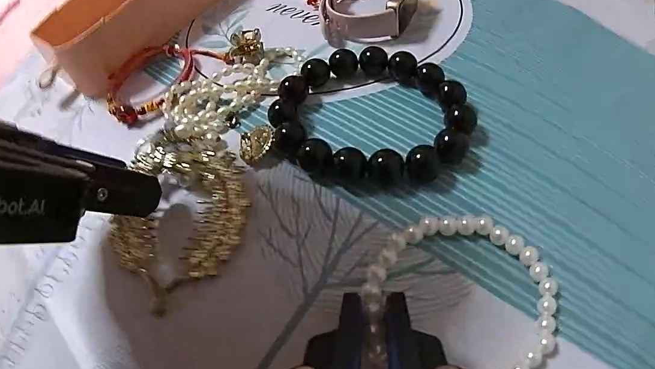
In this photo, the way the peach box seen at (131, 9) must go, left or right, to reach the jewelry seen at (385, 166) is right.
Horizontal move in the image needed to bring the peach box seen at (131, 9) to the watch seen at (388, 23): right.
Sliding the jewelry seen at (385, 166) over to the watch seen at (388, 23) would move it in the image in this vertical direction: up.
